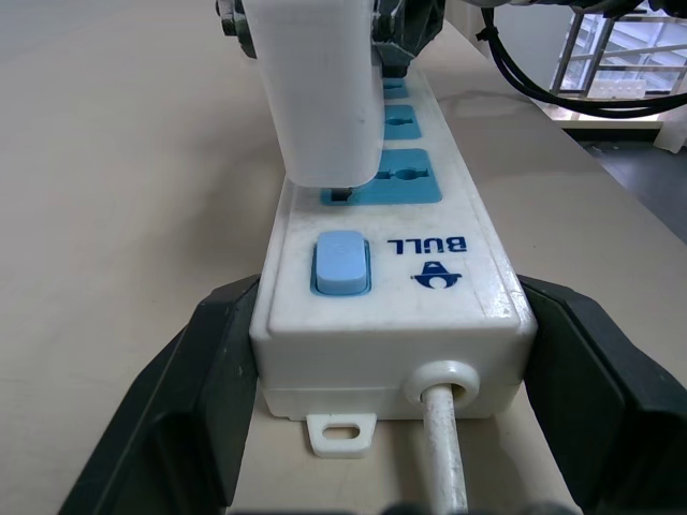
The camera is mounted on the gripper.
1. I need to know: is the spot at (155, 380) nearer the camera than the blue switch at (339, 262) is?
Yes.
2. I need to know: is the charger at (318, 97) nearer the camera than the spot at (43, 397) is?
Yes.
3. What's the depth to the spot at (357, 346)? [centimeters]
8.6
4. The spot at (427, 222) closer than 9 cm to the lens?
No.
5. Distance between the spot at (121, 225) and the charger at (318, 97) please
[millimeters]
114
